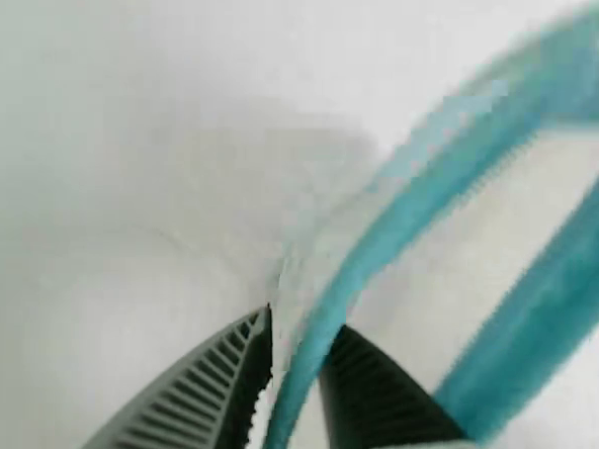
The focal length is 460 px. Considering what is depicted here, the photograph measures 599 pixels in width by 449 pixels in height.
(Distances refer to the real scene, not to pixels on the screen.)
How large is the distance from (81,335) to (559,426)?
0.32 m

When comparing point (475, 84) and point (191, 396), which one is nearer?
point (191, 396)

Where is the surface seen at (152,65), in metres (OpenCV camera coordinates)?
(-0.112, -0.121, 0.350)

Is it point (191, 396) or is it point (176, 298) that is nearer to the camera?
point (191, 396)

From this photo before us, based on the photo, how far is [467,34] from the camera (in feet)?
1.13

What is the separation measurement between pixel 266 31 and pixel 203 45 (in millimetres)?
49

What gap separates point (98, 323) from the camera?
12.34 inches

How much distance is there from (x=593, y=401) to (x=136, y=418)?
315 millimetres

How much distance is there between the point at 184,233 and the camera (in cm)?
32.5

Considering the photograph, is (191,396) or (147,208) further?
(147,208)

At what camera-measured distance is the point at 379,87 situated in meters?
0.34

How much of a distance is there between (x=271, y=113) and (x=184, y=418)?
10.94 inches

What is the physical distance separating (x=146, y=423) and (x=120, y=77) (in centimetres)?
32.1

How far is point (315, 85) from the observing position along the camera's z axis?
342mm

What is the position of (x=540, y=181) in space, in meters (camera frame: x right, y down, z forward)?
(0.171, -0.030, 0.325)

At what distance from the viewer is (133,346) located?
0.31m

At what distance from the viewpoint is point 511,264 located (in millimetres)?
315

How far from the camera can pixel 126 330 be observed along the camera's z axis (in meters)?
0.31

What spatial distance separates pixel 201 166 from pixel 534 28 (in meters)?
0.27

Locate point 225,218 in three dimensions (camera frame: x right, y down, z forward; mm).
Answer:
(-53, -4, 326)

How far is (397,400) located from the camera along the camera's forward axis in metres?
0.09
